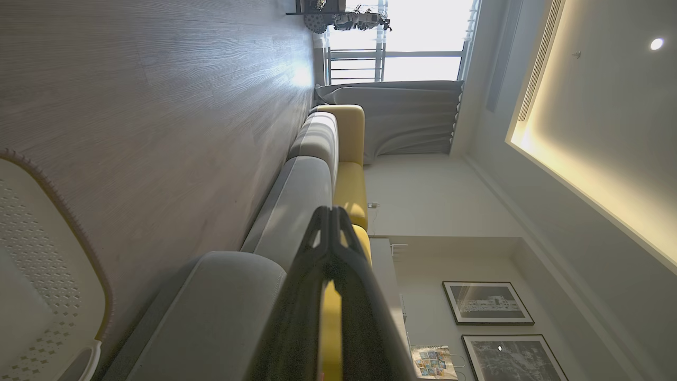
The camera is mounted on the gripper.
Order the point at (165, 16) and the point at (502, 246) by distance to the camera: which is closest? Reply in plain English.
The point at (165, 16) is closest.
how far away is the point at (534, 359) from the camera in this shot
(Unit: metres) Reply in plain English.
Close to 1.82 m.
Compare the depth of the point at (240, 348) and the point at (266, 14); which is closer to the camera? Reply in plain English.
Going with the point at (240, 348).
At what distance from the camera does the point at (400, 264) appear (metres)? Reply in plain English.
Its depth is about 2.50 m.
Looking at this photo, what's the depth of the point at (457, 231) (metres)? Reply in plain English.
It's 2.54 m away.
